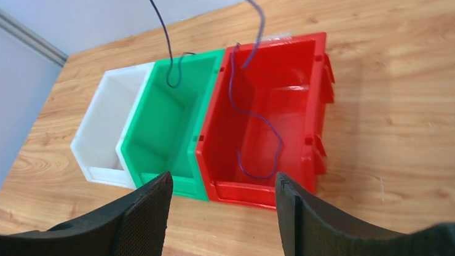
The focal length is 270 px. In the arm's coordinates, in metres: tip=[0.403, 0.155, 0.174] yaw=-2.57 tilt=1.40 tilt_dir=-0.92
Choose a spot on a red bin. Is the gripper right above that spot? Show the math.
Red bin: at (297, 79)
Going straight down, the gripper lands at: (298, 232)
Gap right in the image ≈ 0.026 m
Gap up in the image ≈ 0.179 m
Image right, in the arm's axes = (cos(yaw), sin(yaw)) = (cos(-2.57), sin(-2.57)) = (-0.841, -0.541)
Image up, in the arm's axes = (-sin(yaw), cos(yaw)) = (0.541, -0.841)
Move = gap right · image right + gap up · image up = 0.026 · (-0.841, -0.541) + 0.179 · (0.541, -0.841) = (0.075, -0.165) m
Goal = tip + move = (0.403, 0.155) + (0.075, -0.165) = (0.478, -0.010) m
Distance to move = √(0.075² + (-0.165)²) = 0.181 m
Lined up (within 0.02 m)? 0.181 ≥ 0.02, so no
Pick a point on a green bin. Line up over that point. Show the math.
Green bin: at (162, 135)
Going straight down, the gripper lands at: (298, 232)
Gap right in the image ≈ -0.176 m
Gap up in the image ≈ 0.148 m
Image right, in the arm's axes = (cos(yaw), sin(yaw)) = (cos(-2.57), sin(-2.57)) = (-0.841, -0.541)
Image up, in the arm's axes = (-sin(yaw), cos(yaw)) = (0.541, -0.841)
Move = gap right · image right + gap up · image up = -0.176 · (-0.841, -0.541) + 0.148 · (0.541, -0.841) = (0.228, -0.029) m
Goal = tip + move = (0.403, 0.155) + (0.228, -0.029) = (0.631, 0.126) m
Distance to move = √(0.228² + (-0.029)²) = 0.230 m
Lined up already (within 0.02 m)? 0.230 ≥ 0.02, so no
